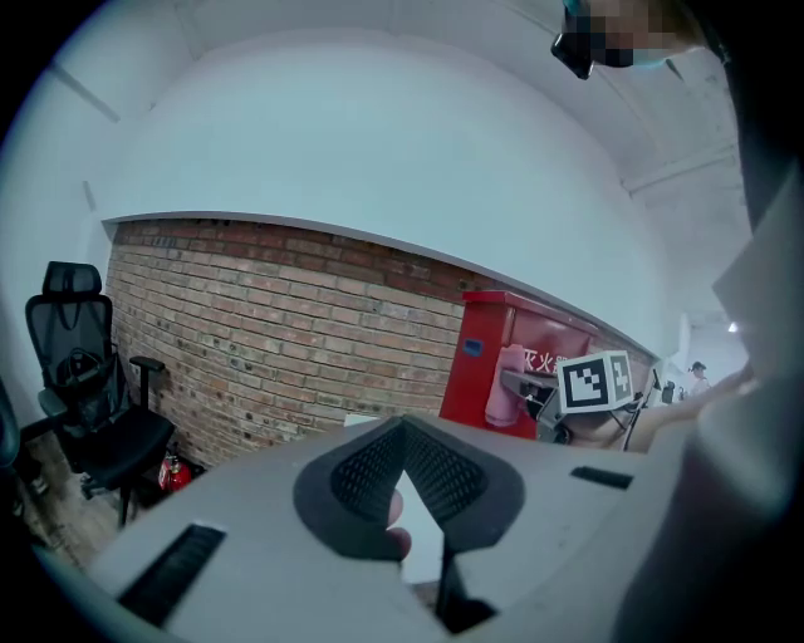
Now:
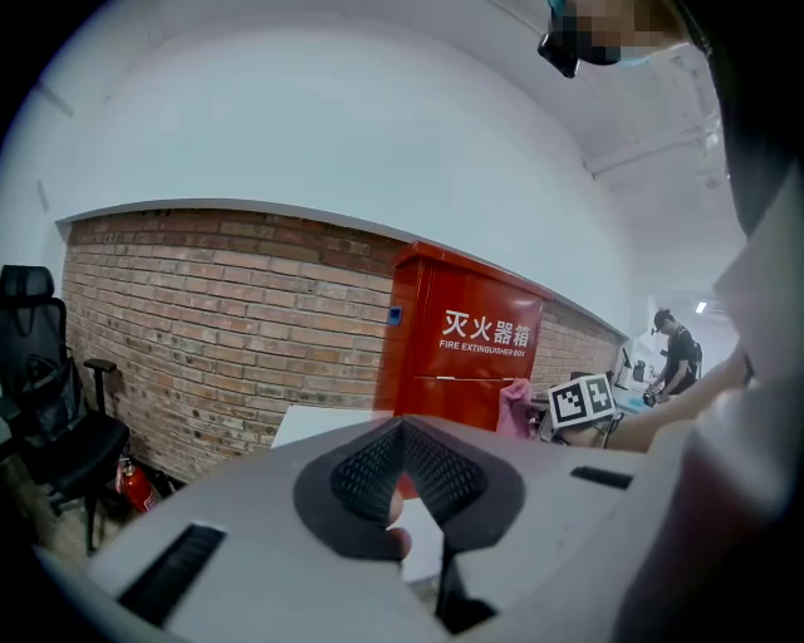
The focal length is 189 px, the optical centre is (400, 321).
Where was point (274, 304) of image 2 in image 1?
[340, 321]
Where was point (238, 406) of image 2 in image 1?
[295, 412]
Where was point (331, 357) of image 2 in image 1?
[389, 372]
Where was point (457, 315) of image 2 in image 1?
[529, 352]
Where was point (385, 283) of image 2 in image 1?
[442, 305]
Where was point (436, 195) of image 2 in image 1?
[495, 226]
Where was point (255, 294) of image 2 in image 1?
[322, 310]
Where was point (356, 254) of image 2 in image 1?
[417, 277]
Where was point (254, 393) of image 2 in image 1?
[313, 401]
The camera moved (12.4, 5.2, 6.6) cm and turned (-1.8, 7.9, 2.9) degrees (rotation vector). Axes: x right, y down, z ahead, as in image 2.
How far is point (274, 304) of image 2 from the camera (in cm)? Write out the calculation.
Same point in image 1: (340, 321)
Lens distortion: too large to triangulate
Depth by eye ~ 61.0 cm
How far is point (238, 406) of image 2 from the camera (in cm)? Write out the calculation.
Same point in image 1: (295, 412)
Lens distortion: too large to triangulate
Depth by eye ~ 58.2 cm
